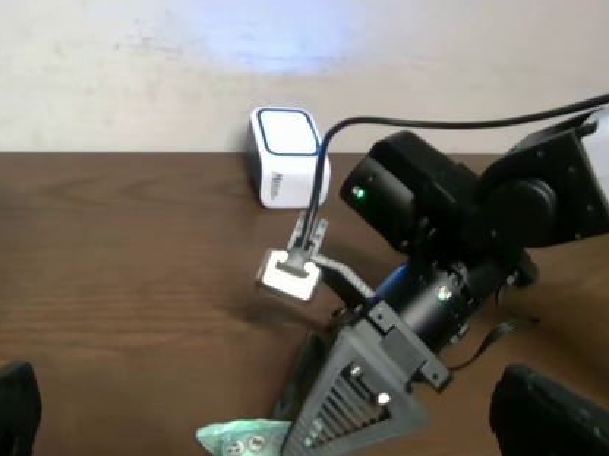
in-plane offset from the gripper's centerline to the mint green packet (millimeters; use signs: + is right and down):
-13, 187
the mint green packet distance along gripper axis (millimeters):
140
